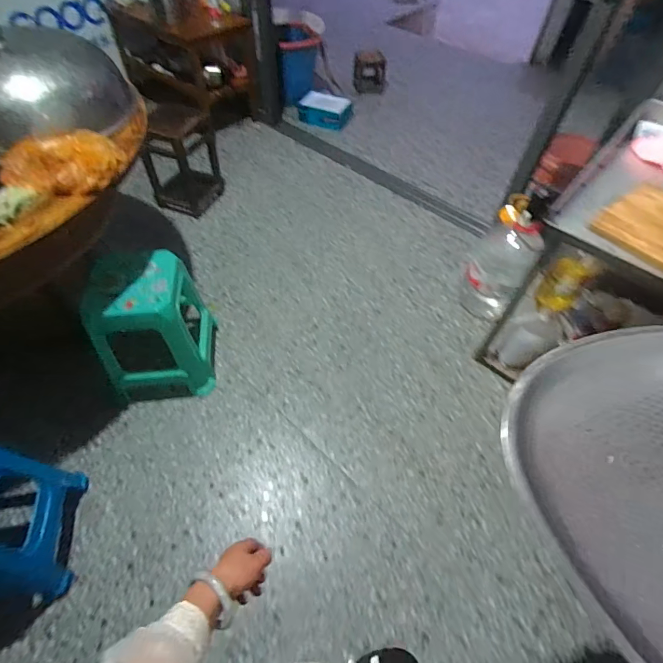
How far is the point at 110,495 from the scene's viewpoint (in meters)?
1.218

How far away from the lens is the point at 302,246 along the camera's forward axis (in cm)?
191.0

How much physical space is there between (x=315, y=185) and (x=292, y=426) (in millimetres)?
1367

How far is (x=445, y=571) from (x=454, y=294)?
3.496ft

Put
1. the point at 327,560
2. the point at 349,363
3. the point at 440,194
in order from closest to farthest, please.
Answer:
the point at 327,560, the point at 349,363, the point at 440,194

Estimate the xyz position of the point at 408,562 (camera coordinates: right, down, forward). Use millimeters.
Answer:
(228, 692, 1204)

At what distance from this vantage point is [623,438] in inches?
19.58

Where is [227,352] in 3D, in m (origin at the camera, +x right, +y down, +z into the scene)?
(-0.413, 0.083, 1.543)

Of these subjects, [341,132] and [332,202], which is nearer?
[332,202]

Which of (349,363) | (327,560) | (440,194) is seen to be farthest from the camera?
(440,194)

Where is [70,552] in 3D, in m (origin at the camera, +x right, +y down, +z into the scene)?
(-0.785, 0.665, 1.160)

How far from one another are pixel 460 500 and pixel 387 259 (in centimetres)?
108.9

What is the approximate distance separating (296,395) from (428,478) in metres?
0.534

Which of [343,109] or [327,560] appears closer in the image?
[327,560]

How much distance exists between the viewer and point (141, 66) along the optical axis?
2264 millimetres

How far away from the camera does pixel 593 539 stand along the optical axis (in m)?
0.435

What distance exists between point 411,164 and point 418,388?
4.723 feet

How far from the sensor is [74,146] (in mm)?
897

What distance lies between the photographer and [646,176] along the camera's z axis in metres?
1.257

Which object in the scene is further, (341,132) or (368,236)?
(341,132)

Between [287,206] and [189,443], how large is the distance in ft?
4.249

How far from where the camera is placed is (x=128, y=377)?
129.4 cm

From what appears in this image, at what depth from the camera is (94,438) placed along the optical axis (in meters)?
1.314
